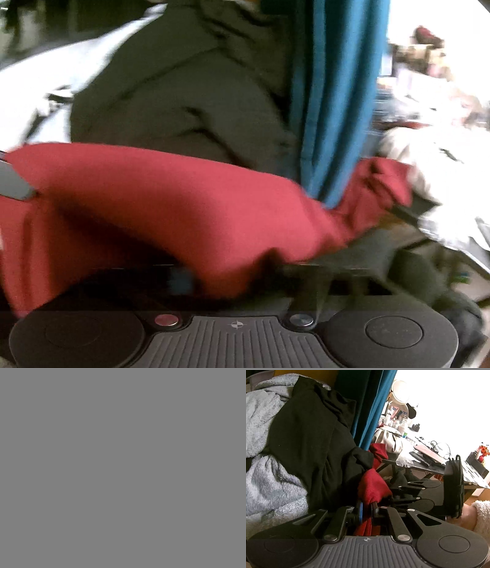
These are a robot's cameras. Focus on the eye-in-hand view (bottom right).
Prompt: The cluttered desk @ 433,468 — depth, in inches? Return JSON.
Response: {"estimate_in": 29.3}

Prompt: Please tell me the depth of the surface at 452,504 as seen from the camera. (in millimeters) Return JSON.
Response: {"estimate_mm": 143}

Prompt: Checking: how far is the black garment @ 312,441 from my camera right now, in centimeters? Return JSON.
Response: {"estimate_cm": 19.6}

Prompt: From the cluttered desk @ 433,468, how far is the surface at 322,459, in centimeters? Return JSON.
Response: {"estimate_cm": 74.4}

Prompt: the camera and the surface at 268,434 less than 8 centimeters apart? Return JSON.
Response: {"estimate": false}

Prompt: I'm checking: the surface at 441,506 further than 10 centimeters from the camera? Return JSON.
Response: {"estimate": true}

